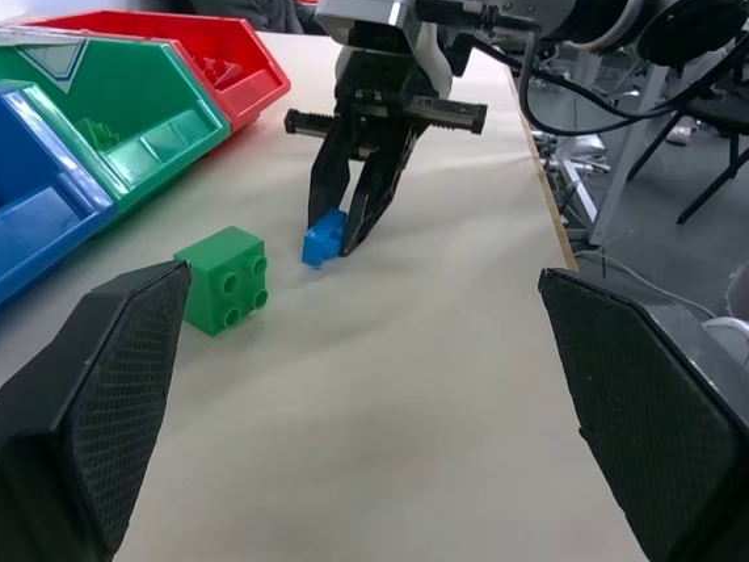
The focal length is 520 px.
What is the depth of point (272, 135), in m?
0.398
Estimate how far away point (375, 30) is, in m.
0.235
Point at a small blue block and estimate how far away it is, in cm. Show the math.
Location: (322, 246)
Edges: (307, 234), (341, 241)
Size in the image = sqrt((341 - 307)**2 + (241 - 234)**2) = 35 px
Physical size ~ 1.7 cm
Distance from the camera = focal length * physical size / size in the image = 520 * 1.7 / 35 = 25.3 cm
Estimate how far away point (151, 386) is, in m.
0.080
